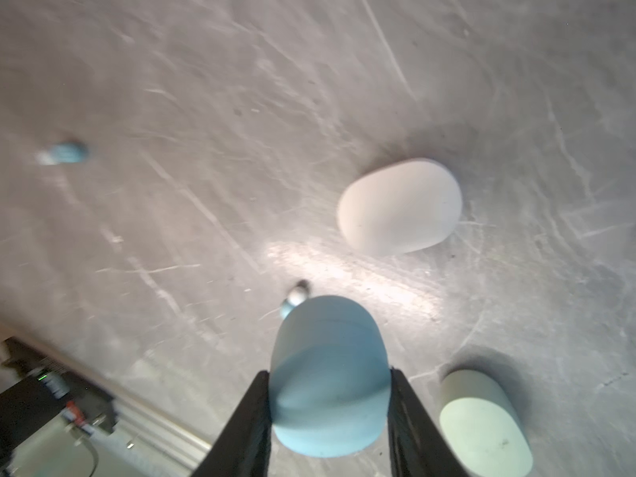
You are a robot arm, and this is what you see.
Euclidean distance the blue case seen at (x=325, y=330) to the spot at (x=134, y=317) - 10.9 inches
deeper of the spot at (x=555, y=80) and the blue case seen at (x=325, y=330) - the spot at (x=555, y=80)
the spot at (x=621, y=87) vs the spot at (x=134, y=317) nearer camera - the spot at (x=621, y=87)
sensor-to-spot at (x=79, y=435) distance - 17.7 inches
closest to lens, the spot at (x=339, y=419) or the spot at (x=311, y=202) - the spot at (x=339, y=419)
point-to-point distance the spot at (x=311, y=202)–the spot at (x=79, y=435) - 22.1 inches
